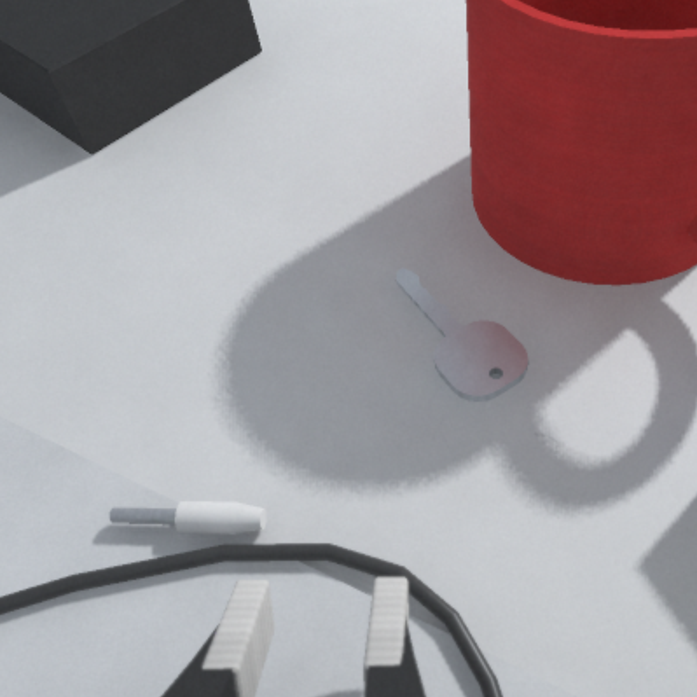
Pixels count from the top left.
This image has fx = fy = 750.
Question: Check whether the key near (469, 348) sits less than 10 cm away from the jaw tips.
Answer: Yep.

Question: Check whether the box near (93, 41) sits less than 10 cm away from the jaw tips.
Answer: Nope.

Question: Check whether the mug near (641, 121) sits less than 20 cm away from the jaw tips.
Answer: Yep.

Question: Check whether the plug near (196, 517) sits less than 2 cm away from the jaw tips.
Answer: Nope.

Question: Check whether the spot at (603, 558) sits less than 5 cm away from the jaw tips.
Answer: Nope.

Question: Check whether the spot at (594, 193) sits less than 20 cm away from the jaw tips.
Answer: Yep.

